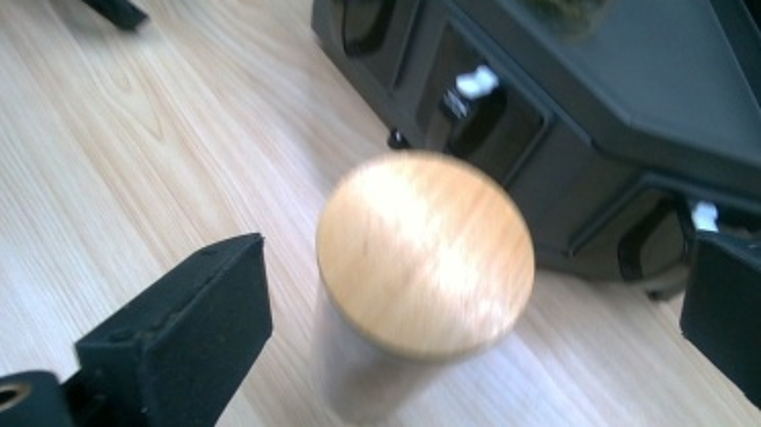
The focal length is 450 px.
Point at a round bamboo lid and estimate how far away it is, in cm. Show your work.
Pixel: (426, 248)
Edges: (318, 255), (532, 255)
Size in the image = 532 - 318 = 214 px
True size: about 6.5 cm
Distance from the camera = focal length * true size / size in the image = 450 * 6.5 / 214 = 13.7 cm
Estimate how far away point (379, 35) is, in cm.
30.0
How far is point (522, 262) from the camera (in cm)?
13.8
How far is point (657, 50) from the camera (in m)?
0.285
